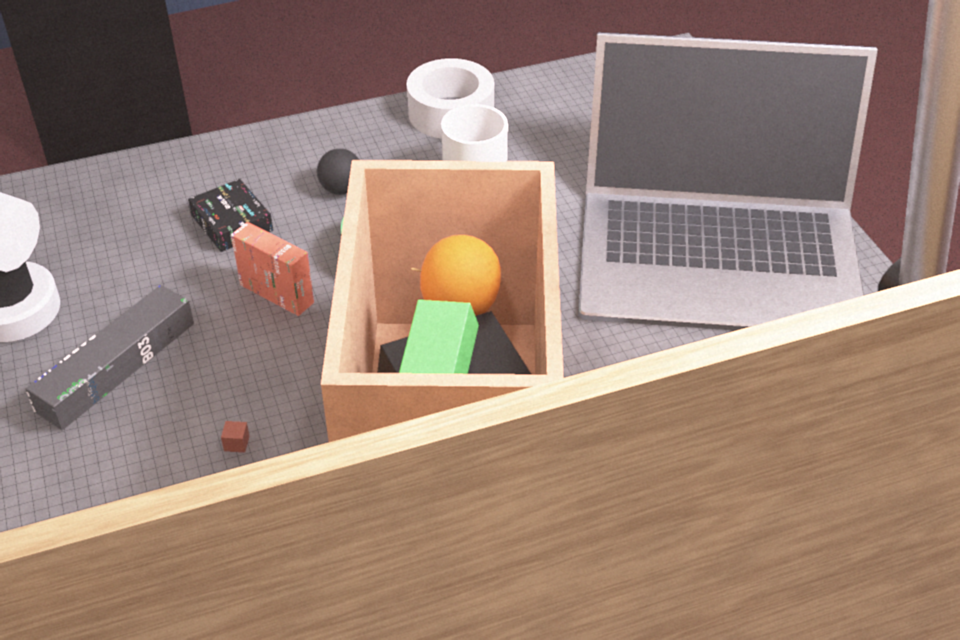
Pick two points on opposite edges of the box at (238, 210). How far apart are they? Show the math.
Real size ≈ 7.5 cm
Opposite edges: (201, 226), (260, 202)
Size in pixels = √((260 − 201)² + (226 − 202)²) = 64 px
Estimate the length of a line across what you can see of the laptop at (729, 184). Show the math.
Real size ≈ 31.7 cm
Opposite edges: (587, 177), (852, 191)
Size in pixels = √((852 − 587)² + (191 − 177)²) = 265 px
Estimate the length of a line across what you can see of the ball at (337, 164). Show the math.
Real size ≈ 5.4 cm
Opposite edges: (328, 191), (343, 149)
Size in pixels = √((343 − 328)² + (191 − 149)²) = 45 px
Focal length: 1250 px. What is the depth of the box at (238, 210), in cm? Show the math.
Distance from the camera = focal length × real size / size in pixels = 1250 × 7.5 / 64 = 146.5 cm
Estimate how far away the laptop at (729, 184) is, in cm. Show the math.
Distance from the camera = focal length × real size / size in pixels = 1250 × 31.7 / 265 = 149.5 cm
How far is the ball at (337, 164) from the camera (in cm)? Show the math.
Distance from the camera = focal length × real size / size in pixels = 1250 × 5.4 / 45 = 150.0 cm
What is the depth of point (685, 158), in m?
1.505
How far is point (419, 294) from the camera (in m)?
1.356
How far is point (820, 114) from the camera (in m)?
1.467
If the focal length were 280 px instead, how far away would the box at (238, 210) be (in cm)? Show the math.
Distance from the camera = focal length × real size / size in pixels = 280 × 7.5 / 64 = 32.8 cm
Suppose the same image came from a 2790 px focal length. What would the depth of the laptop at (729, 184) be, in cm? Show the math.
Distance from the camera = focal length × real size / size in pixels = 2790 × 31.7 / 265 = 333.7 cm
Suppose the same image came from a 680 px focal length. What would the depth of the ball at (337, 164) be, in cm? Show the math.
Distance from the camera = focal length × real size / size in pixels = 680 × 5.4 / 45 = 81.6 cm
